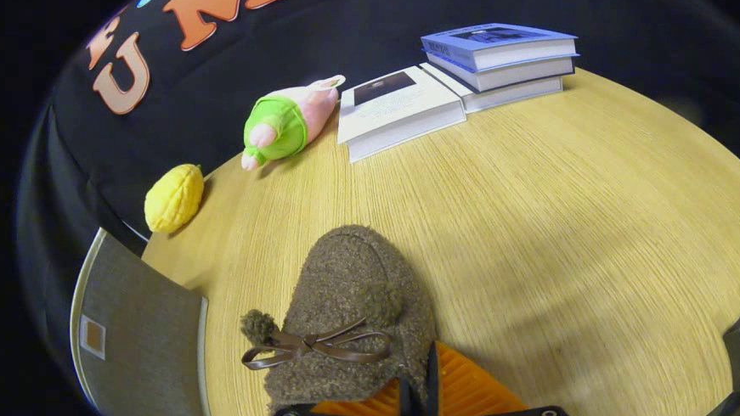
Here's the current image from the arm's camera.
1. Looking from the camera, how much further away is the green-and-pink plush toy at (287,122) than the fuzzy brown shoe at (353,313)? Round it.
Something like 27 centimetres.
2. Looking from the camera, how much further away is the point at (284,198) than the pale wooden table at (591,254)? Round it.
Something like 23 centimetres.
3. Looking from the camera, how much further away is the point at (278,309) than the point at (600,188)? Round it.
Something like 6 centimetres.
4. Looking from the camera, how much further away is the point at (534,166) than the point at (449,309)? Round it.
Something like 6 centimetres.
5. Looking from the camera, how much further away is the point at (612,158) than the point at (337,300)? Round it.
Something like 5 centimetres.
